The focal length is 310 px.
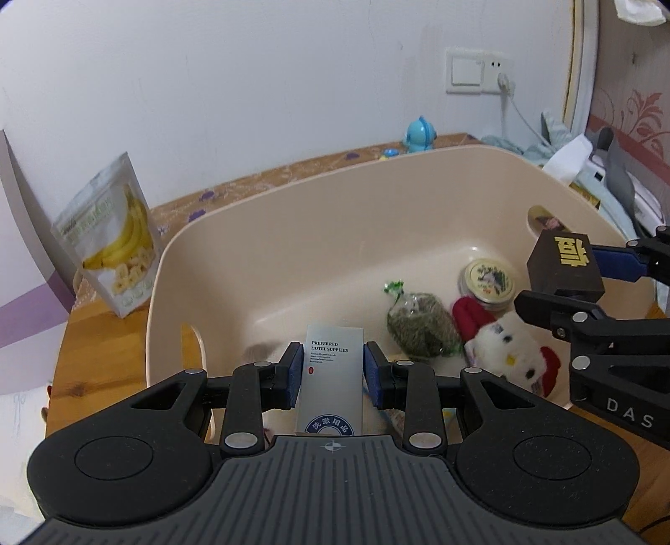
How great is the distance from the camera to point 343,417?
125 mm

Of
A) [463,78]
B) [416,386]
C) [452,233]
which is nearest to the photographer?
[416,386]

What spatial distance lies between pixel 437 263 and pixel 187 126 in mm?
409

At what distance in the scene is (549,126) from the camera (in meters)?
0.545

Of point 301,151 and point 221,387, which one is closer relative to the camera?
point 221,387

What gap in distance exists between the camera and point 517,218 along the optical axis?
0.823 ft

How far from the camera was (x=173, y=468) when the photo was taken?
47 millimetres

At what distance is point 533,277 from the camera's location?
14.4 centimetres

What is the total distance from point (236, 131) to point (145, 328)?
0.324m

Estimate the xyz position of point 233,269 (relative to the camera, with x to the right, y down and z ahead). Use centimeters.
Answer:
(-7.9, -0.4, 23.9)

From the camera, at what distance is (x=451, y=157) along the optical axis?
24.2cm

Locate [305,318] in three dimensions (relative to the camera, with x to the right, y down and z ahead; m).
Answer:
(-0.025, 0.039, 0.277)

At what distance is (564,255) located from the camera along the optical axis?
12.9 cm

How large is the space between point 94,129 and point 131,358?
365 mm

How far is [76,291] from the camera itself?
360 millimetres

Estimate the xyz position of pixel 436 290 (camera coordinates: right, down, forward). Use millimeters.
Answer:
(95, 14, 278)

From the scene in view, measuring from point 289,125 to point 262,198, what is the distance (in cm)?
30.7

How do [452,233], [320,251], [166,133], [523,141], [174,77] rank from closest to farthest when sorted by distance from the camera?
[320,251] → [452,233] → [174,77] → [166,133] → [523,141]

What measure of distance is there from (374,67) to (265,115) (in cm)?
19.3

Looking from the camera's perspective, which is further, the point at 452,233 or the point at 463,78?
the point at 463,78

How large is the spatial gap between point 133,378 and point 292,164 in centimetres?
40.4

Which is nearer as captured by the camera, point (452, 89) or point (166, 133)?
point (166, 133)

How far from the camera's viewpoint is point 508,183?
0.799 ft
